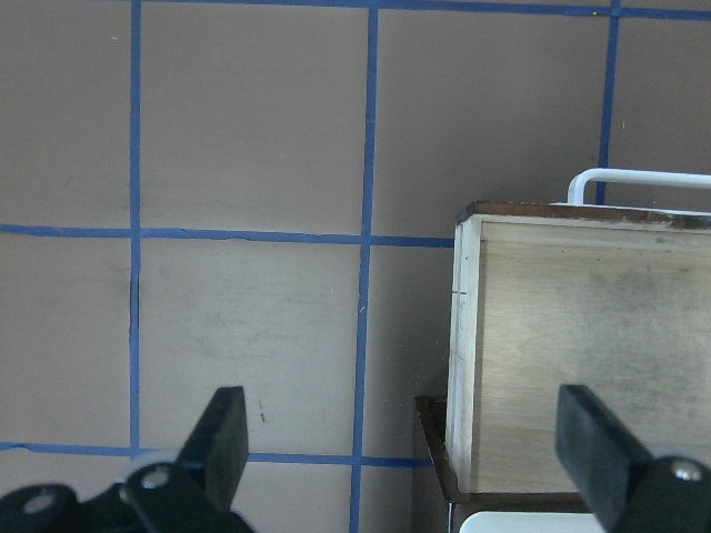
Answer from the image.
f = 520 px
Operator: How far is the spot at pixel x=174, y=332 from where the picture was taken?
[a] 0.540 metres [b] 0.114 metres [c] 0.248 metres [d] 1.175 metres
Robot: [a] 0.540 metres
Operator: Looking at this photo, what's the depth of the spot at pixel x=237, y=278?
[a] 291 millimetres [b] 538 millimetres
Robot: [b] 538 millimetres
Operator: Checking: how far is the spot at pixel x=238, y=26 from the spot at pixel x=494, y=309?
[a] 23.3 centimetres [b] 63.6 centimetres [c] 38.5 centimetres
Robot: [c] 38.5 centimetres
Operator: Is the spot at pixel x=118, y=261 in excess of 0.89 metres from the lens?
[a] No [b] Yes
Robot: [a] No
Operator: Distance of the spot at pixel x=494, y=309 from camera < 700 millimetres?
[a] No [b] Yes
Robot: [b] Yes
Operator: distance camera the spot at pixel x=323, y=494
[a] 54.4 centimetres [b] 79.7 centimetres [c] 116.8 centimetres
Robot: [a] 54.4 centimetres
